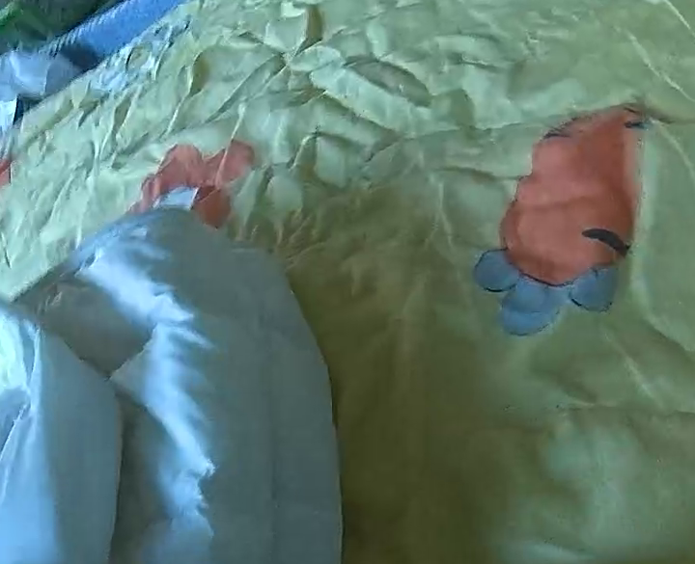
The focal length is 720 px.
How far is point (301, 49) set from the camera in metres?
0.395

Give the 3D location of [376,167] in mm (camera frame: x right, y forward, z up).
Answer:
(12, 273, 44)

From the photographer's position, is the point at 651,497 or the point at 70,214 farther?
the point at 70,214

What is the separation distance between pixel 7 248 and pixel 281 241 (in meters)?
0.260

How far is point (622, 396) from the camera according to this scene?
158 mm

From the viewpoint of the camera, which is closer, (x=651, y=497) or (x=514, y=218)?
(x=651, y=497)

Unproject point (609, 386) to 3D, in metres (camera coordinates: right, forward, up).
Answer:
(0.062, 0.161, -0.022)

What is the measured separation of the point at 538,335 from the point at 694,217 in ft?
0.186

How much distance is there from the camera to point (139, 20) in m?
0.724

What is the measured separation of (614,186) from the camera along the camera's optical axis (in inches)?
7.91

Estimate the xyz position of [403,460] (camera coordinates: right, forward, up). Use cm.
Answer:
(1.4, 17.6, -4.4)

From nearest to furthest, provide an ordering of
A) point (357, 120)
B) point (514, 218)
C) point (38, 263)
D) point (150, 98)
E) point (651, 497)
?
point (651, 497)
point (514, 218)
point (357, 120)
point (38, 263)
point (150, 98)

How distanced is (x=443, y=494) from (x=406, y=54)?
225 millimetres

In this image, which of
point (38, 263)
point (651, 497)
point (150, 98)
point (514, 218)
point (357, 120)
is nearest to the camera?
point (651, 497)

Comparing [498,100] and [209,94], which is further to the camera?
[209,94]

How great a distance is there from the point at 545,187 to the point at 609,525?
4.32 inches

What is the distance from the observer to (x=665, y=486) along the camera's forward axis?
13.7 centimetres

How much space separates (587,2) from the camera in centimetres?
28.3

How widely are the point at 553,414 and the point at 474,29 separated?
0.683 feet

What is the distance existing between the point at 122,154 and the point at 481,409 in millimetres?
321

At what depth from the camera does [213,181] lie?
0.342 metres

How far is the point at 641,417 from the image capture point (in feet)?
0.497

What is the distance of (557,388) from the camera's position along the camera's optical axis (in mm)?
168
